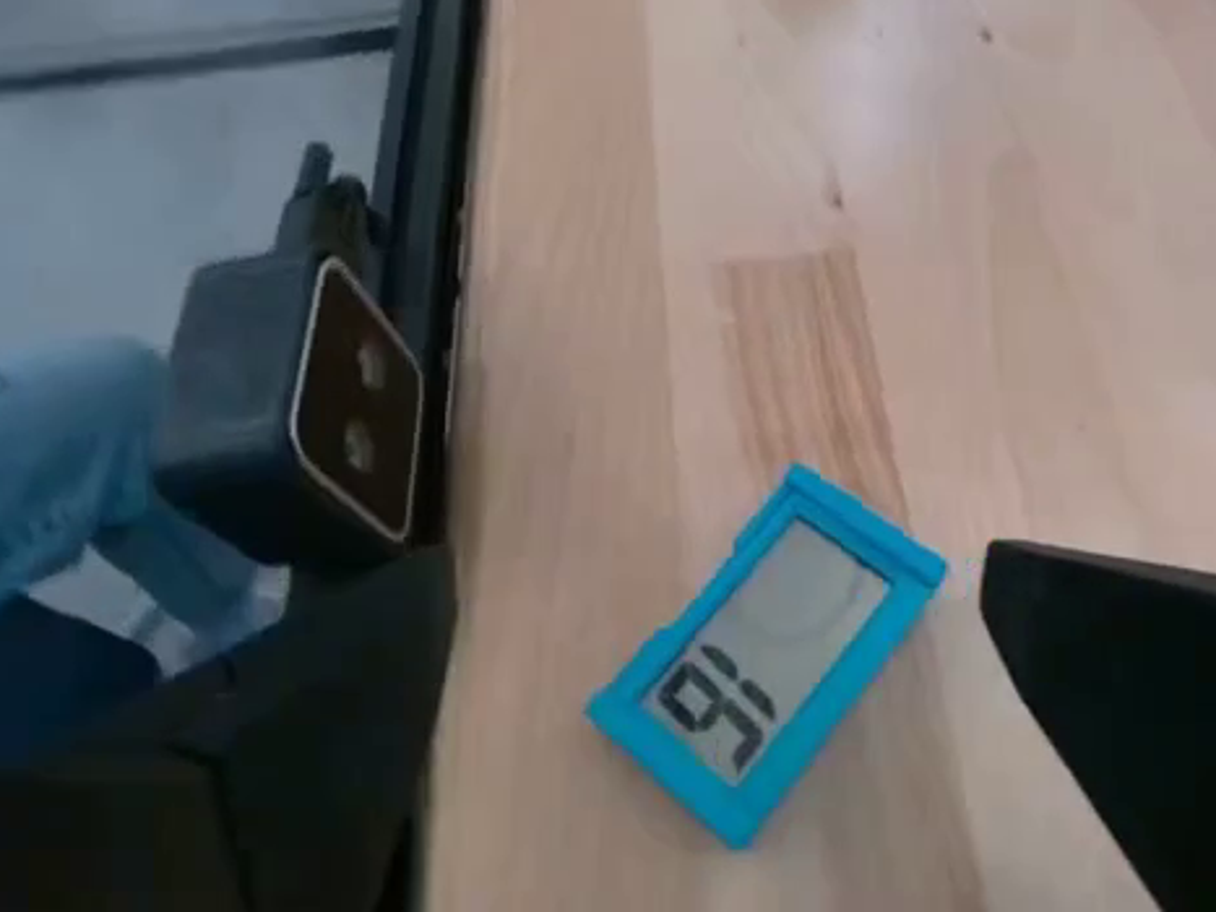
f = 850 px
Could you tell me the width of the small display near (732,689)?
My estimate is 0.8 in.
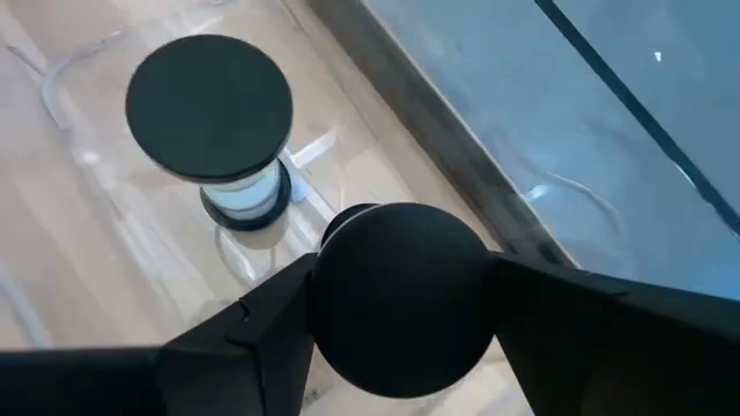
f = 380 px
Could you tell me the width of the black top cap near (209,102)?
My estimate is 1.8 in.
